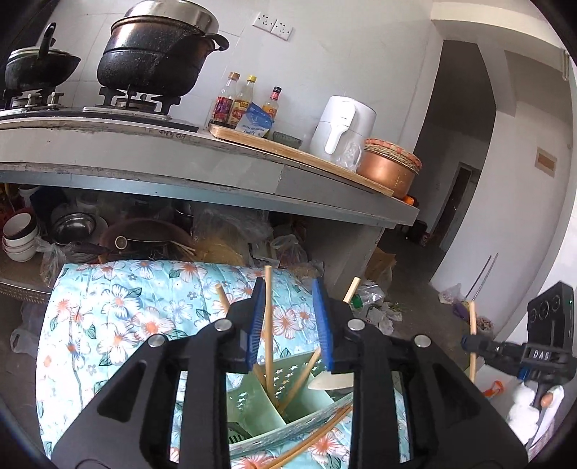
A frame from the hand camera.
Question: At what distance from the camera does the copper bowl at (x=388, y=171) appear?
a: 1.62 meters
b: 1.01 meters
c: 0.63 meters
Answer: c

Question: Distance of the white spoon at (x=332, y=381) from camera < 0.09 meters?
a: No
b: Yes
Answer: a

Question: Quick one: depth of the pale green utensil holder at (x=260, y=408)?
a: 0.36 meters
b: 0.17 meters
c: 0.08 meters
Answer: b

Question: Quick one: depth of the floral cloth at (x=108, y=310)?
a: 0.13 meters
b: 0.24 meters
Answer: b

